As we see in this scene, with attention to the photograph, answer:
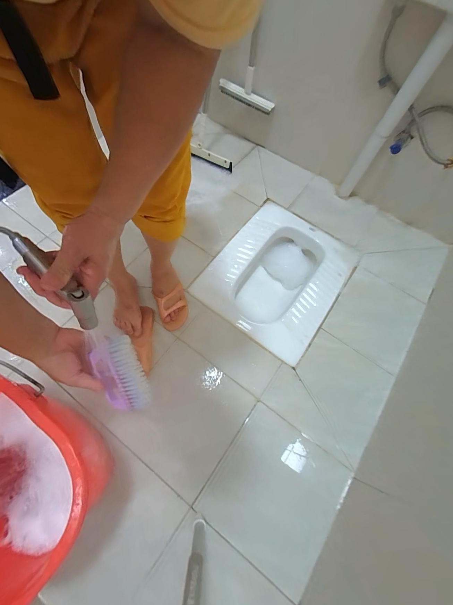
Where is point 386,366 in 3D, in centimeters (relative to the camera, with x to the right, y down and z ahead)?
(49.1, 19.6, 75.3)

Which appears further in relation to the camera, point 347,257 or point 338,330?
point 347,257

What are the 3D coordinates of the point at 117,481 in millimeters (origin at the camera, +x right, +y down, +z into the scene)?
(-272, 444, 611)

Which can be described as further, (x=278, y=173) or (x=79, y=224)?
(x=278, y=173)

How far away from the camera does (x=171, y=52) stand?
8.83 inches

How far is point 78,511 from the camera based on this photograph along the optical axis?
0.379 m

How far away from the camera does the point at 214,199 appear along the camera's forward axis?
3.178 feet

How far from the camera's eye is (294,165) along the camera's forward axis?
3.504 ft

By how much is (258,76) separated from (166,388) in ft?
3.748

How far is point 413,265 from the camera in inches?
34.65

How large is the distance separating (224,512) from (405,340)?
2.365 ft

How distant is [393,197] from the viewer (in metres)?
1.042

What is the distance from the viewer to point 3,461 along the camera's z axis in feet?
1.740

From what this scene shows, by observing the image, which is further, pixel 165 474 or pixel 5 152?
pixel 165 474

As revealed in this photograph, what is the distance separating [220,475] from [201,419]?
138 millimetres

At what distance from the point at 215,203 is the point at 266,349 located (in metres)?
0.594

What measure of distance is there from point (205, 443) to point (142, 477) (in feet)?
0.569

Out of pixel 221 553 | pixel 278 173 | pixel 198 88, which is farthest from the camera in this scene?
pixel 278 173

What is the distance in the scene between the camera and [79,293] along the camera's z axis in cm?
26.1

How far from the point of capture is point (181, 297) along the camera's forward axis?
784 millimetres

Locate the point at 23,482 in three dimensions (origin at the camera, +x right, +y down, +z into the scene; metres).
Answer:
(-0.432, 0.382, 0.523)

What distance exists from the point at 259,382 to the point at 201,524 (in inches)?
13.83

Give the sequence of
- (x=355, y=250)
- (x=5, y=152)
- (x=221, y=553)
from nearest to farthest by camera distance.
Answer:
1. (x=5, y=152)
2. (x=221, y=553)
3. (x=355, y=250)
